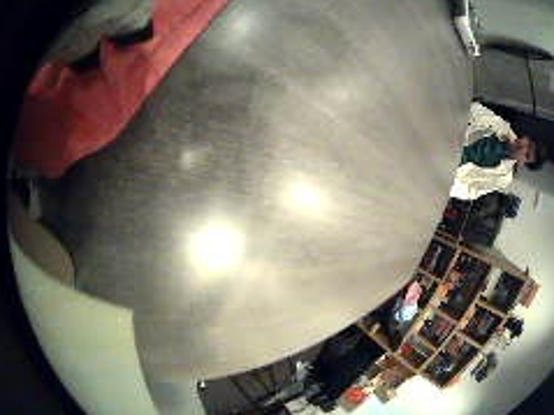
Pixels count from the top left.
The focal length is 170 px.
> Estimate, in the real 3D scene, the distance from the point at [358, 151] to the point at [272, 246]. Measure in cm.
Approximately 10.7 centimeters
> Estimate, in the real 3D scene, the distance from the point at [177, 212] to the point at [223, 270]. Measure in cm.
Approximately 5.1 centimeters
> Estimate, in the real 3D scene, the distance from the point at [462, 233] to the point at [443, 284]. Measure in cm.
Approximately 54.6 centimeters
